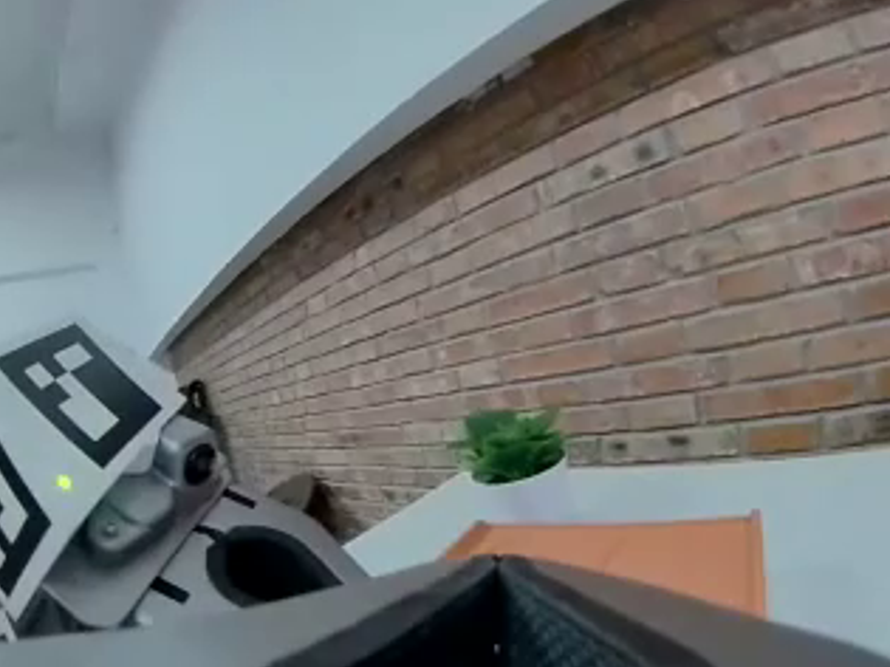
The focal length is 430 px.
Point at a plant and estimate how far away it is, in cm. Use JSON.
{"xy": [507, 447], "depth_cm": 42.8}
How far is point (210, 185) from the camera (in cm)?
129.6
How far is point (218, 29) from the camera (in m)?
1.122
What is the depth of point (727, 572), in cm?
22.9
